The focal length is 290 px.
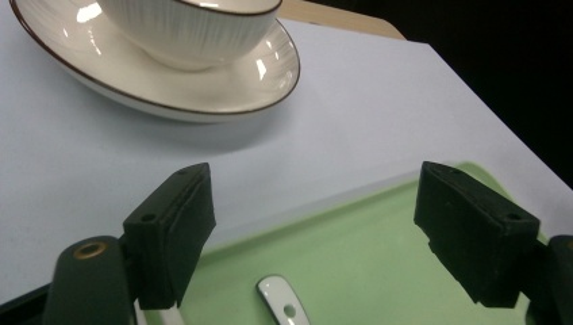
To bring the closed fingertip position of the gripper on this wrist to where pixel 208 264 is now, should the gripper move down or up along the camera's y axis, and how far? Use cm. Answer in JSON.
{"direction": "down", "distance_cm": 4.2}

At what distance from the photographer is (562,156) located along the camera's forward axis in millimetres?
625

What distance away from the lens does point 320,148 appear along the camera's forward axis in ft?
0.790

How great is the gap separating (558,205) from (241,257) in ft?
1.439

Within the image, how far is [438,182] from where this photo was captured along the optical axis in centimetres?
8.4

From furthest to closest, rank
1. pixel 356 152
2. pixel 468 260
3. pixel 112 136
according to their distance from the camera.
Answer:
pixel 356 152
pixel 112 136
pixel 468 260

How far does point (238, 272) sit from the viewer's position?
0.148m

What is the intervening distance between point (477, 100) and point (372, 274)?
0.432m

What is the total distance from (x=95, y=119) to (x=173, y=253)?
5.48 inches

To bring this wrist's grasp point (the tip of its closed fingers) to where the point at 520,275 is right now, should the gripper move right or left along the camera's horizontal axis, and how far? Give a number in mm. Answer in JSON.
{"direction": "right", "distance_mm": 44}

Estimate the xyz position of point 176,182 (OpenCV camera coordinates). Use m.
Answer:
(-0.031, 0.005, 0.082)

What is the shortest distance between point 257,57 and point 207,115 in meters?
0.104

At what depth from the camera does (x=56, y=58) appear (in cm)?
14.3

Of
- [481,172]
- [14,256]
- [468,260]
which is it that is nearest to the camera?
[468,260]

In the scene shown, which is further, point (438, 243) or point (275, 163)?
point (275, 163)

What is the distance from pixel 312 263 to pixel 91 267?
0.132 metres

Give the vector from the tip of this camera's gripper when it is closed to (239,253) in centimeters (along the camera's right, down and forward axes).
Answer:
(-3.4, 4.0, 3.9)

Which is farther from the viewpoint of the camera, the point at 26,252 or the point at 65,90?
the point at 65,90

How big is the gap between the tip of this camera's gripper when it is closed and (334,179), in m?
0.116

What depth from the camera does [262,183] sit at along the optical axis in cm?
19.4

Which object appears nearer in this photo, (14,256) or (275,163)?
(14,256)

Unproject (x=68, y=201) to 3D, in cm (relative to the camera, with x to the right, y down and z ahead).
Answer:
(-10.4, 1.8, 13.8)

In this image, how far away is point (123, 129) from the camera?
0.172 m

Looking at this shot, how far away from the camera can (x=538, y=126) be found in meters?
0.669

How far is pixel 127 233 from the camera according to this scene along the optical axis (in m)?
0.063

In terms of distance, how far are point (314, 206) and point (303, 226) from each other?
0.093 ft

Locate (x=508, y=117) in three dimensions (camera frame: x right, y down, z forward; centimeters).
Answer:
(54.5, -11.2, 71.5)
